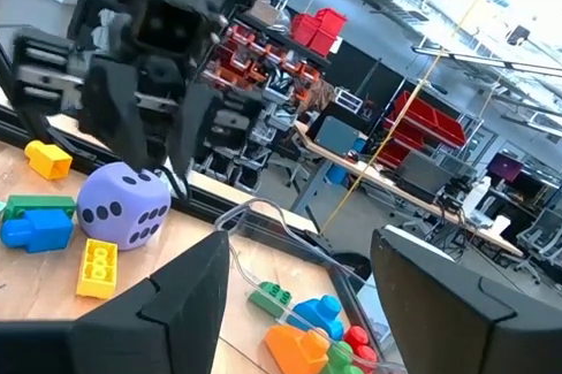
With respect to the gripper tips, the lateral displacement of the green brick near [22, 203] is 262 millimetres left.
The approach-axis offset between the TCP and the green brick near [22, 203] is 253 millimetres.
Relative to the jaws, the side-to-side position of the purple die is 166 millimetres left.
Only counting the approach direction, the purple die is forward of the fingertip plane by 282 millimetres.
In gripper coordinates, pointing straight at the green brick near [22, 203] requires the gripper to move down.
